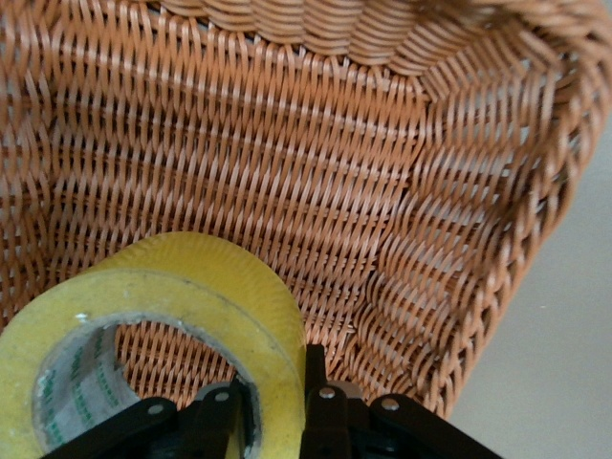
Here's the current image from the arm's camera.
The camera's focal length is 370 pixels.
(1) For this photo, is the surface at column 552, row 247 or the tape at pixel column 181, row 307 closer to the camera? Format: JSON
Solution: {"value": "tape at pixel column 181, row 307"}
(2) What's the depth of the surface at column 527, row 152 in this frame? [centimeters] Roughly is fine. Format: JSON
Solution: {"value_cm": 13}
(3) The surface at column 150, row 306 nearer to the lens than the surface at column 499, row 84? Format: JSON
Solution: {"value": true}
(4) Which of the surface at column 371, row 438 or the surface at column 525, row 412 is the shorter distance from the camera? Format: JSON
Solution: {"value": "surface at column 371, row 438"}
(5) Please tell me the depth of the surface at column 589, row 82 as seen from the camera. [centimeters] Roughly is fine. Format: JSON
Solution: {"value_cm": 11}
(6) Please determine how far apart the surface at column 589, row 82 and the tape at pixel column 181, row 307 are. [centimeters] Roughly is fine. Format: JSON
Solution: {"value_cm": 14}
